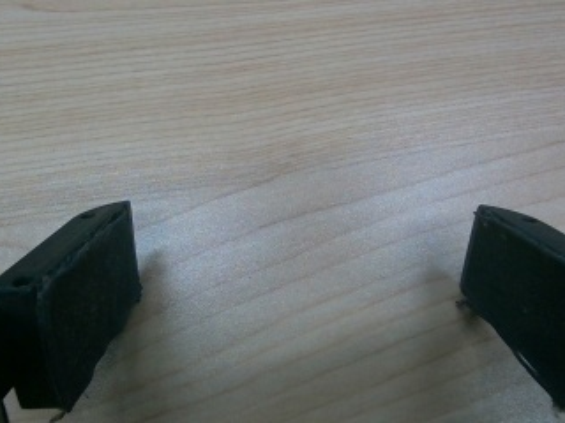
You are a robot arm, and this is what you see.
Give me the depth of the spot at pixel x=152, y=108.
Approximately 12 centimetres

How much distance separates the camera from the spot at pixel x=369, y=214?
Approximately 11 centimetres

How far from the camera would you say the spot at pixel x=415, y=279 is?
Approximately 10 centimetres

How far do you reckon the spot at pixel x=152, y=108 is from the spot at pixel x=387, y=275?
Approximately 9 centimetres

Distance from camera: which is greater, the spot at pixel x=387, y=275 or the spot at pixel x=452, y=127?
The spot at pixel x=452, y=127

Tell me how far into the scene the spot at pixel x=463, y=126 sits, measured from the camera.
Approximately 13 centimetres

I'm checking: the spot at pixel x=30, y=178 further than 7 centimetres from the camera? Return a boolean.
True

